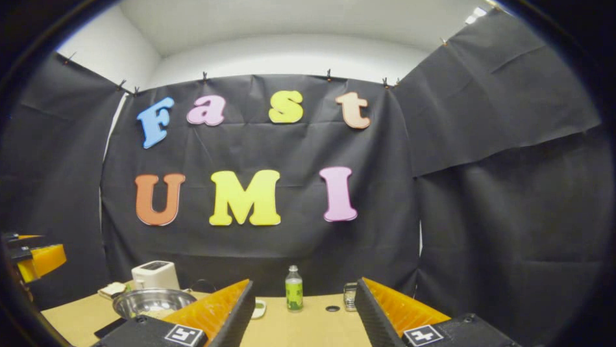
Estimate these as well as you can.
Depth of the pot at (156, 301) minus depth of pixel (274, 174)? -0.666 meters.
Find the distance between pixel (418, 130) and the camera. 0.963 meters.
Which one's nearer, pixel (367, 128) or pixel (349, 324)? Pixel (349, 324).
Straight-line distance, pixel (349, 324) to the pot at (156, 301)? 0.593 meters.
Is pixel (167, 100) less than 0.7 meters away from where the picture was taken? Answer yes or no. No.
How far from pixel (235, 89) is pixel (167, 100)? 0.417 meters.
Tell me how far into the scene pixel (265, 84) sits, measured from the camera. 1.111 meters.
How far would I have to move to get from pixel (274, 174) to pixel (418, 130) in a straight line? 0.788 meters.
